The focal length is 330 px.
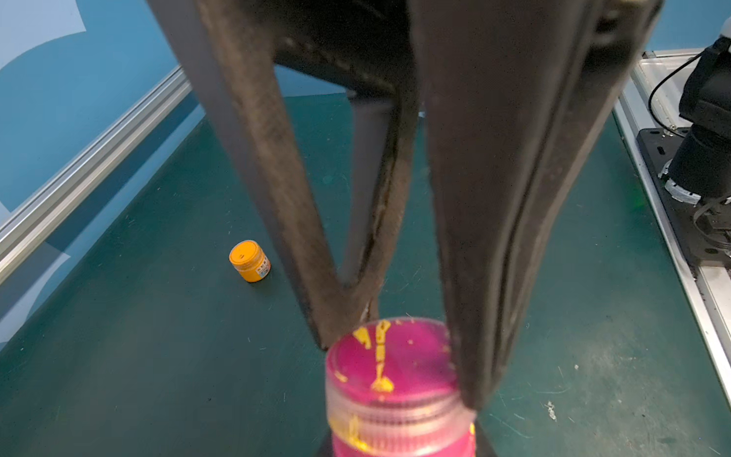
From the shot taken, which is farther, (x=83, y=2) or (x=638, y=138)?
(x=83, y=2)

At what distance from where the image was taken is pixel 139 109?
545 millimetres

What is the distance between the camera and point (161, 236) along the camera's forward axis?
472 millimetres

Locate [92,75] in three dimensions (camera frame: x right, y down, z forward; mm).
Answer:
(-372, -197, 505)

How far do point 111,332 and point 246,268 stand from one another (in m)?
0.163

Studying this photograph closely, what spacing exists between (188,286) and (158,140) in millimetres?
294

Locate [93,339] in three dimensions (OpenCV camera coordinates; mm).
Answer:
(-292, 112, 388)

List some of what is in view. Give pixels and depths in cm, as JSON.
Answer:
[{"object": "orange jar", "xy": [249, 261], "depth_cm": 36.7}]

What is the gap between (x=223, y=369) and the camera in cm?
32.9

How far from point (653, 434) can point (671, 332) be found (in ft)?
0.285

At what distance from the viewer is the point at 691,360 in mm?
243

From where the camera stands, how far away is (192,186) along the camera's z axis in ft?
1.737

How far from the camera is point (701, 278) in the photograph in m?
0.280

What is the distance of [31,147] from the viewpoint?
45.0cm

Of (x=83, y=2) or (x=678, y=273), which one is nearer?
(x=678, y=273)

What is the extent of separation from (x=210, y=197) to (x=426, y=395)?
0.503 meters

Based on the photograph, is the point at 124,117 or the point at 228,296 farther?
the point at 124,117

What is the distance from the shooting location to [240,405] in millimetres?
303
